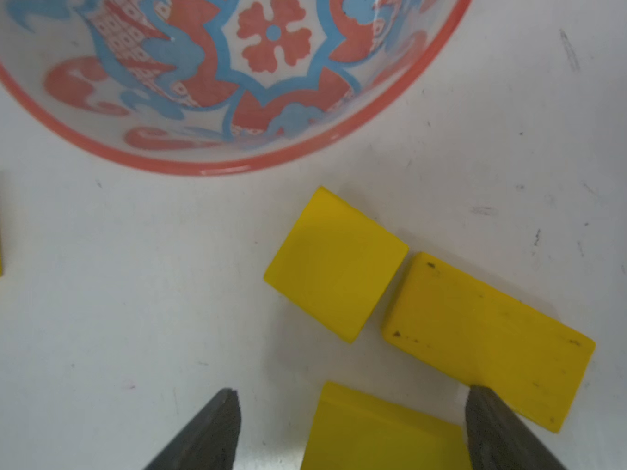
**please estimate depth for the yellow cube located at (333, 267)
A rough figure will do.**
around 89mm

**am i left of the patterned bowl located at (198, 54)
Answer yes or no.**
no

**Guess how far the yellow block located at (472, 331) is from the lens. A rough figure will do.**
around 96mm

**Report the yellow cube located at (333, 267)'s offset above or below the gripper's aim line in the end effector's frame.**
up: 37mm

